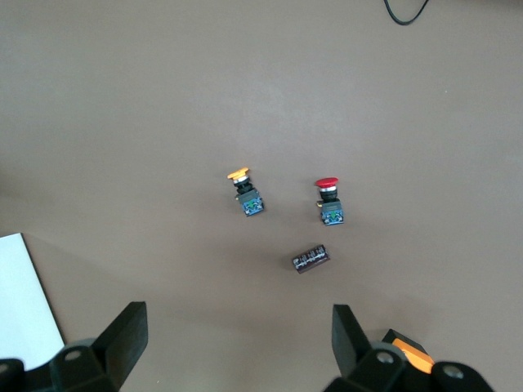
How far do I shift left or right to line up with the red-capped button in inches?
4.7 in to the right

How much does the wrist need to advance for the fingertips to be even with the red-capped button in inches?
14.9 in

